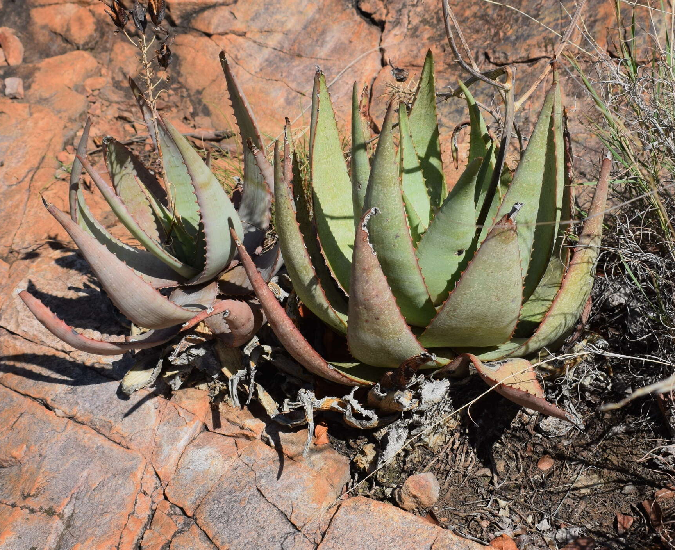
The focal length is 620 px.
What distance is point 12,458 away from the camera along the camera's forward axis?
2.20 m

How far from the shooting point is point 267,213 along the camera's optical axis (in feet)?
7.72

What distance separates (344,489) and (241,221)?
103 cm

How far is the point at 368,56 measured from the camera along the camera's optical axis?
11.3ft

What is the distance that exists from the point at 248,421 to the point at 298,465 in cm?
26

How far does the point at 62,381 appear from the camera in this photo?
2.37 meters

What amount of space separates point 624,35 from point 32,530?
3.02 meters

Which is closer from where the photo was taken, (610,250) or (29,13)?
(610,250)

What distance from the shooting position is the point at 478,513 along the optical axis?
6.19 ft

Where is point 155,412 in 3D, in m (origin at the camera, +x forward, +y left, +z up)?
(2.25, 0.66, -0.50)

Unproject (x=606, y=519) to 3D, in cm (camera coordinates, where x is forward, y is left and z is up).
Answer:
(180, -77, -70)

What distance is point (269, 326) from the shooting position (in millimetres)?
2287

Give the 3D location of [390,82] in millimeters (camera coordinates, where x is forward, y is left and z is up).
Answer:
(3058, -260, 958)

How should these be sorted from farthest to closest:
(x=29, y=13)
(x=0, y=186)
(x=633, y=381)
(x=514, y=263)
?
1. (x=29, y=13)
2. (x=0, y=186)
3. (x=633, y=381)
4. (x=514, y=263)

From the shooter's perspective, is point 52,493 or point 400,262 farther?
point 52,493

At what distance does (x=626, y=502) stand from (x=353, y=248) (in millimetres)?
1074

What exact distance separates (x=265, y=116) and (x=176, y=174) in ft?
3.95

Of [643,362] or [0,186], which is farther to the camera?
[0,186]

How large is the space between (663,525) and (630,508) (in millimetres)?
102

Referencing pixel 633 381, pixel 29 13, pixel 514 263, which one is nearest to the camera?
pixel 514 263

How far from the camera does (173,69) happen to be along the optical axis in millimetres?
3663

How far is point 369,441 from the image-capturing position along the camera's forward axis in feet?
6.85

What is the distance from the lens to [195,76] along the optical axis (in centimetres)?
366
